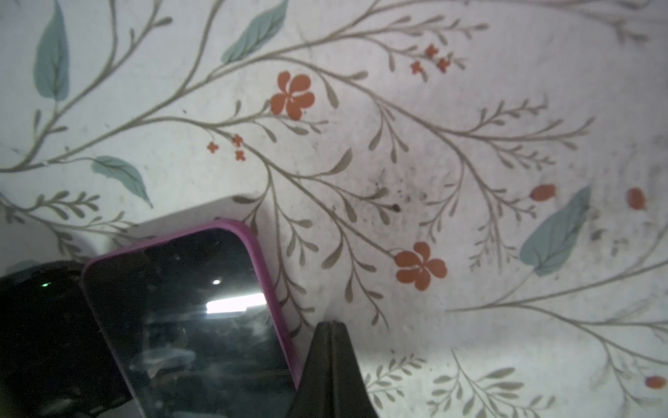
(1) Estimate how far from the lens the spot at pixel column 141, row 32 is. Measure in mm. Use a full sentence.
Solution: The camera sees the spot at pixel column 141, row 32 at a depth of 83 millimeters.
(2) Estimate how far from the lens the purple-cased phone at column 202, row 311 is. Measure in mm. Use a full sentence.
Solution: The camera sees the purple-cased phone at column 202, row 311 at a depth of 88 millimeters.
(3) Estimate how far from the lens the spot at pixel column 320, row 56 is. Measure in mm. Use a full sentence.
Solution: The camera sees the spot at pixel column 320, row 56 at a depth of 80 millimeters.
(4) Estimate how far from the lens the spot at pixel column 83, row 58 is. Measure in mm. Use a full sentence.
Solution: The camera sees the spot at pixel column 83, row 58 at a depth of 86 millimeters.
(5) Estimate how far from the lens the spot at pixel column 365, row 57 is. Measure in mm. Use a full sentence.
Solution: The camera sees the spot at pixel column 365, row 57 at a depth of 79 millimeters.
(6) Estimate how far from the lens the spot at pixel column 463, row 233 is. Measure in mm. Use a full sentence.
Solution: The camera sees the spot at pixel column 463, row 233 at a depth of 87 millimeters.
